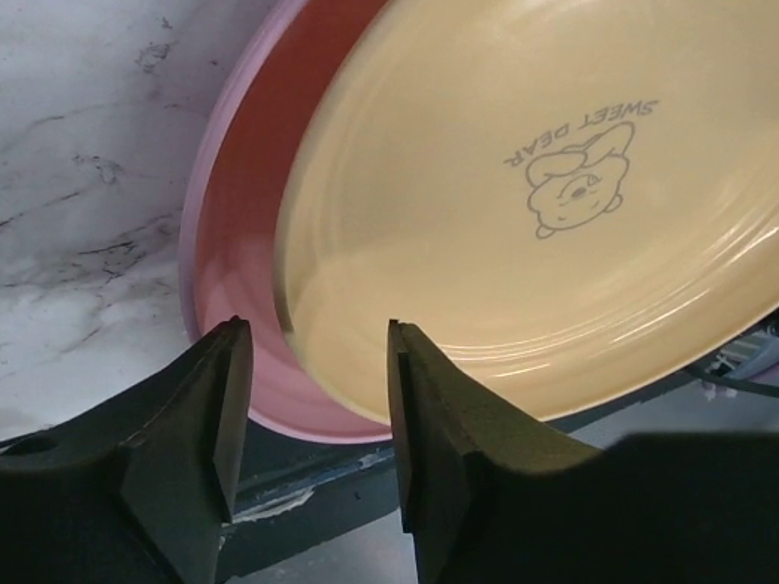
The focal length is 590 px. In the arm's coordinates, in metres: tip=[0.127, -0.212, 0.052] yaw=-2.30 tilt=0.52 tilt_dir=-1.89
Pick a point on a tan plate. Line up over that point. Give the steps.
Tan plate: at (554, 171)
Spot straight below the gripper: (302, 311)
Error right in the picture ≈ 0.082 m
Error up in the picture ≈ 0.021 m
Picture right, in the arm's axes = (cos(yaw), sin(yaw)) = (cos(-2.30), sin(-2.30)) = (-0.666, -0.746)
Picture up, in the arm's axes = (-sin(yaw), cos(yaw)) = (0.746, -0.666)
Move = error right × picture right + error up × picture up = 0.082 × (-0.666, -0.746) + 0.021 × (0.746, -0.666) = (-0.039, -0.075) m
Target = tip + move = (0.127, -0.212) + (-0.039, -0.075) = (0.088, -0.287) m
Distance to move = √((-0.039)² + (-0.075)²) = 0.085 m
Lined up before the move (within 0.02 m)? 0.085 ≥ 0.02, so no
